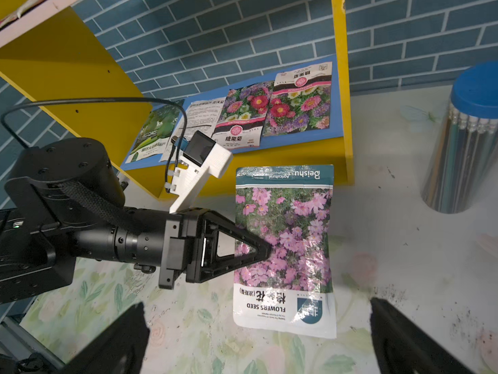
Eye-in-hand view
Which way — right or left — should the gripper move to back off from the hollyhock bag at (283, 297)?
Left
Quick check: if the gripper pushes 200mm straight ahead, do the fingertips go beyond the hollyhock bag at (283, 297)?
Yes
